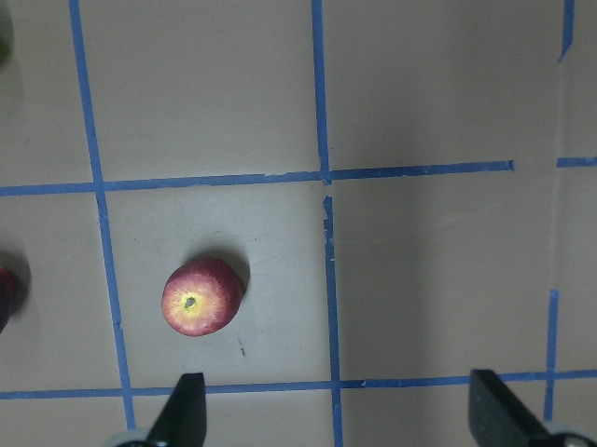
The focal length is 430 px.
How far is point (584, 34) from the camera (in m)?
0.42
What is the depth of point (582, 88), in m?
0.43
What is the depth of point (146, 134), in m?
0.45
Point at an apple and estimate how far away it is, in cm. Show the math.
Position in the image: (203, 291)
Endpoints: (164, 317), (239, 277)
Span in the image = √((239 - 164)² + (317 - 277)²) = 85 px
True span ≈ 8.3 cm
Distance from the camera = focal length × true span / span in the image = 430 × 8.3 / 85 = 42.0 cm
